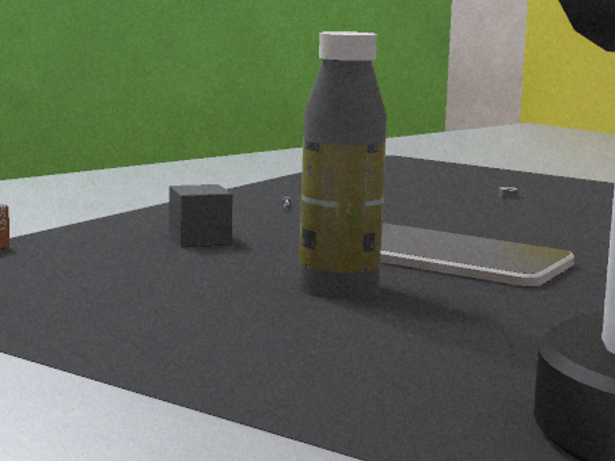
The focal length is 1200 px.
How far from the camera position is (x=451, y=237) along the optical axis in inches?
29.80

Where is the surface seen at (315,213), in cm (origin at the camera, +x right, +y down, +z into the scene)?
(0.4, -0.9, 63.5)

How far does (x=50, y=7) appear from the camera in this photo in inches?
43.67

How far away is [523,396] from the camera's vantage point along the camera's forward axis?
0.506 metres

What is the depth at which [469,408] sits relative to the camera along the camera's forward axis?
1.606 ft

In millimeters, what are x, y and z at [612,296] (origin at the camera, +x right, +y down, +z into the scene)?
(113, 24, 452)

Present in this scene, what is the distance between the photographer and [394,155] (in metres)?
1.135

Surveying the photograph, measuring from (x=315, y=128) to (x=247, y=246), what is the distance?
0.147 metres

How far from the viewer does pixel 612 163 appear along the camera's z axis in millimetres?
1125

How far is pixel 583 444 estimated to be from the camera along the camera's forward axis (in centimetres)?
43.5

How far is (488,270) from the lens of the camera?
684 millimetres

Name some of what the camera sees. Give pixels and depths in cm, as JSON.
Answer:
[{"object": "bottle", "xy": [342, 172], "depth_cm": 62.5}, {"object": "cube", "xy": [200, 214], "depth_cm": 74.3}, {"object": "phone", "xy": [471, 256], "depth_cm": 70.9}]
